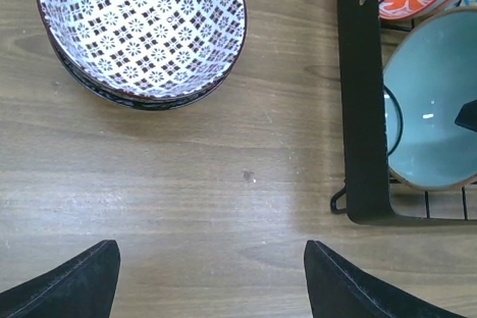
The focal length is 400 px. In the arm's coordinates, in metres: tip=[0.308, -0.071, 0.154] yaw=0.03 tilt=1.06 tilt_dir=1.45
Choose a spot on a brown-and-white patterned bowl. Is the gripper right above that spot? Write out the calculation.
Brown-and-white patterned bowl: pixel (149, 22)
Spot straight below the gripper: (171, 259)
Gap right in the picture ≈ -0.021 m
Gap up in the picture ≈ 0.160 m
Picture right, in the arm's axes = (cos(yaw), sin(yaw)) = (cos(0.03), sin(0.03)) = (1.000, 0.030)
Picture up, in the arm's axes = (-sin(yaw), cos(yaw)) = (-0.030, 1.000)
Move = gap right × picture right + gap up × picture up = -0.021 × (1.000, 0.030) + 0.160 × (-0.030, 1.000) = (-0.026, 0.159) m
Goal = tip + move = (0.308, -0.071) + (-0.026, 0.159) = (0.282, 0.088) m
Length of the move = √((-0.026)² + 0.159²) = 0.161 m
Lined up (within 0.02 m)? 0.161 ≥ 0.02, so no
